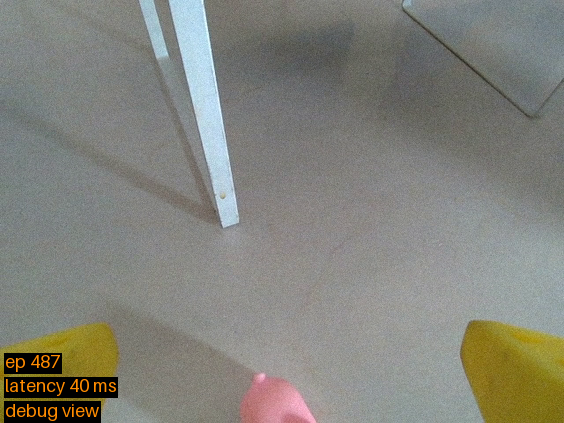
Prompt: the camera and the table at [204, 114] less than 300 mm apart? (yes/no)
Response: Yes.

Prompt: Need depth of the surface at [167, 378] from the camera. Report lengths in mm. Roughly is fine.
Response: Around 174 mm.

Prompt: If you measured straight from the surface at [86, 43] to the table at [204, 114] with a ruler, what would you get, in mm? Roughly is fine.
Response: Around 274 mm.

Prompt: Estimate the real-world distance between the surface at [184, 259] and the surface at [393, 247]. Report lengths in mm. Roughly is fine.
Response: Around 131 mm.

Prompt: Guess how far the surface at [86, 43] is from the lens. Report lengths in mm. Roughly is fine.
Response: Around 336 mm.

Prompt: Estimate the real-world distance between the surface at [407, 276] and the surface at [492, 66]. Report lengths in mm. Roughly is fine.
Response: Around 262 mm.

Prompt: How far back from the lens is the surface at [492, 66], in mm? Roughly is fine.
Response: Around 341 mm.

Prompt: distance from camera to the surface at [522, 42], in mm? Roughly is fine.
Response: Around 368 mm.

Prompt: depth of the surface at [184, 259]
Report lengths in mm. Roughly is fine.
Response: Around 211 mm.

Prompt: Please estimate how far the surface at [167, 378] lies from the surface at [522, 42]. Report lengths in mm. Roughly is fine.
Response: Around 456 mm.

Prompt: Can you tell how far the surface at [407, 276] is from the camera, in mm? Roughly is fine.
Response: Around 210 mm.

